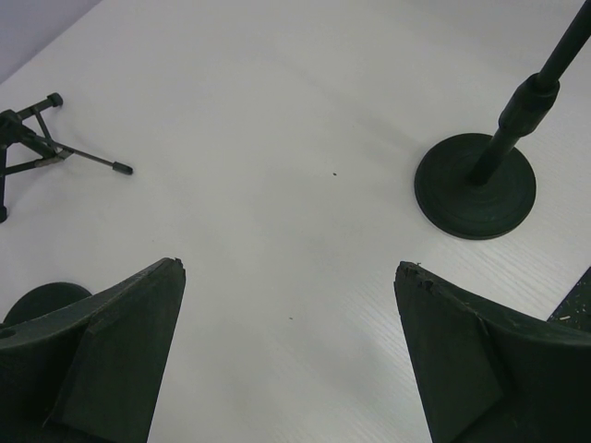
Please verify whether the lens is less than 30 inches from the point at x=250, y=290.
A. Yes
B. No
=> A
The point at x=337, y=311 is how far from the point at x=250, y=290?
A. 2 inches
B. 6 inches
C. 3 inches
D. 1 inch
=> C
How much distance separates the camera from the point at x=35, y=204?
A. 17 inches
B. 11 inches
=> A
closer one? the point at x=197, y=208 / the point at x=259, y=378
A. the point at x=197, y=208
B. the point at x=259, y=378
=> B
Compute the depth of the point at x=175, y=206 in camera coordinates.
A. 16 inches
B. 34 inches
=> A
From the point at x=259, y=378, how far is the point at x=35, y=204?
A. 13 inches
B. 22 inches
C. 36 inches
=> A
